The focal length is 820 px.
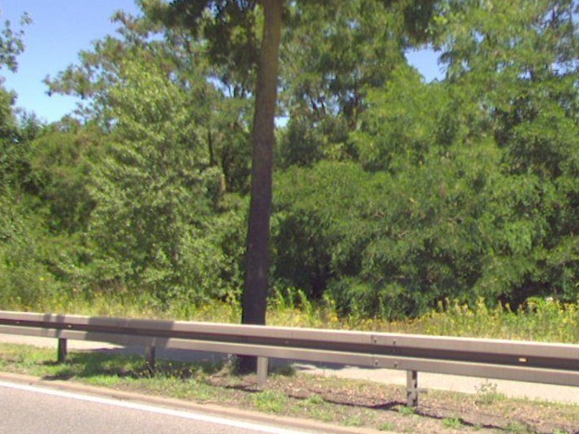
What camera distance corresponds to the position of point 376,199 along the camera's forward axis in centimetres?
1869

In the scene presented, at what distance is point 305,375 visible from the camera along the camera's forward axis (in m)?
10.4

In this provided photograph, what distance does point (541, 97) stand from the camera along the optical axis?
1981 cm

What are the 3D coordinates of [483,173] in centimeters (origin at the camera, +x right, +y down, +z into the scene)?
(439, -96, 1825)

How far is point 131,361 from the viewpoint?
11912mm

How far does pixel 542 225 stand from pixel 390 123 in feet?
16.2

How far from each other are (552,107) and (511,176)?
2.06 meters

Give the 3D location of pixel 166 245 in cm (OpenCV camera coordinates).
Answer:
(-338, 80, 2348)

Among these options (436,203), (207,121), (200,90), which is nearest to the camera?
(436,203)

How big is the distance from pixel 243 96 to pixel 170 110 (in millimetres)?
8979

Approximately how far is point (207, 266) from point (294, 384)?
14.2 meters

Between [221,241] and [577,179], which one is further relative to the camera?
[221,241]

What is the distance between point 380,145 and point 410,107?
1374 mm

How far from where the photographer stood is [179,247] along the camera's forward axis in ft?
85.6

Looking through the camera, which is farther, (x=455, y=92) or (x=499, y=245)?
(x=455, y=92)

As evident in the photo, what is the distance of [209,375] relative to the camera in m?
9.96

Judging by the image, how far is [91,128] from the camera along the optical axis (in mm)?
33671

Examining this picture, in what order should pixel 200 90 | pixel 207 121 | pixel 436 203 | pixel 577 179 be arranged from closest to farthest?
pixel 436 203 < pixel 577 179 < pixel 200 90 < pixel 207 121

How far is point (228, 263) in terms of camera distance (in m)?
24.1

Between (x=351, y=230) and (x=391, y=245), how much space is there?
96 cm

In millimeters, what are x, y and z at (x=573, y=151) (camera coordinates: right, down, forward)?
(6861, -1553, 19292)

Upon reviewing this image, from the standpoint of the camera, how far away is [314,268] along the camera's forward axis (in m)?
29.9

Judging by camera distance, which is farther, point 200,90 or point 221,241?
point 200,90
